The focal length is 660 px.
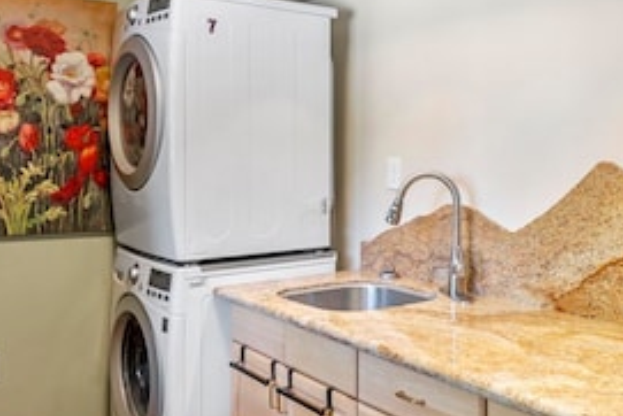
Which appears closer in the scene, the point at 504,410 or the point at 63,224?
the point at 504,410

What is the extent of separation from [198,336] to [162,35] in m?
1.04

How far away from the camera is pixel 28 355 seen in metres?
2.78

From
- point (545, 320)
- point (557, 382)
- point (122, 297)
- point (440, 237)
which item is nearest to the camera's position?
point (557, 382)

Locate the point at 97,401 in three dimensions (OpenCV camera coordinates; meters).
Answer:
(-0.88, 0.80, 2.93)

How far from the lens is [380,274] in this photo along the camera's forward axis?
2.52 m

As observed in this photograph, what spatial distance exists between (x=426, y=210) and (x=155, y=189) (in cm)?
96

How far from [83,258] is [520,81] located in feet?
6.28

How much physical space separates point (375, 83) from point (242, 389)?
48.2 inches

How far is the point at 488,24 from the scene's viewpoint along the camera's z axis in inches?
80.0

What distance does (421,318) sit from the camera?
1834 millimetres

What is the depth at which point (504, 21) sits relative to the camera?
1.97 metres

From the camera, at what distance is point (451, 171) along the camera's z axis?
221cm

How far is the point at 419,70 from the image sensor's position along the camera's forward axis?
2326mm

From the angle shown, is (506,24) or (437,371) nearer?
(437,371)

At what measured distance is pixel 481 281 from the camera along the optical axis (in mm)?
2098

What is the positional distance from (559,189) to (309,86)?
1.08m

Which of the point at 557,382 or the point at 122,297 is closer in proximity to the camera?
the point at 557,382

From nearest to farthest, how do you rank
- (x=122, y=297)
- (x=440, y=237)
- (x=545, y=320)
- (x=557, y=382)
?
1. (x=557, y=382)
2. (x=545, y=320)
3. (x=440, y=237)
4. (x=122, y=297)

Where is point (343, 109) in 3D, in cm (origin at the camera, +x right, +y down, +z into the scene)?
(15, -42, 274)

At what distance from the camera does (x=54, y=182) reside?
109 inches

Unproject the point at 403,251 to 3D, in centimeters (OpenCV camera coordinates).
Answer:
(35, 16, 243)

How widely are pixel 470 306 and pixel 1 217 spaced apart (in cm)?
183
